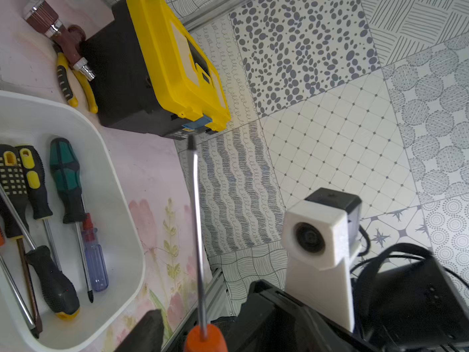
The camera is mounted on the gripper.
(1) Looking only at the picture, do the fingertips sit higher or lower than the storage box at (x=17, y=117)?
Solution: Lower.
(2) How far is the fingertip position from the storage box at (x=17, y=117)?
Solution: 312 mm.
